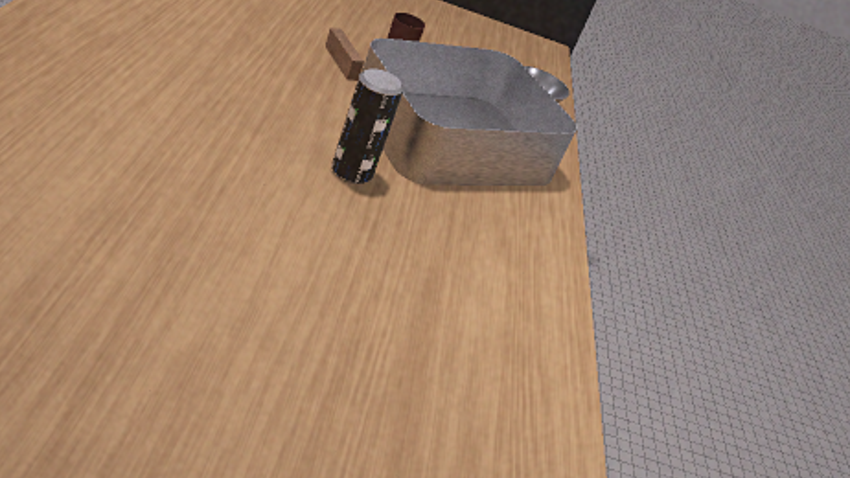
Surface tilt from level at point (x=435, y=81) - 90 deg
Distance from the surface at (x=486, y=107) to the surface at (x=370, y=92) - 382 mm
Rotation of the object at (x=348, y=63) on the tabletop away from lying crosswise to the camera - 64 deg
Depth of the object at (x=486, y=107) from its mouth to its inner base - 85 mm
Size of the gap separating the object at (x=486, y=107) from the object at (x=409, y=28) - 135 mm
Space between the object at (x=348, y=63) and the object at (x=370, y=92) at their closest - 209 mm
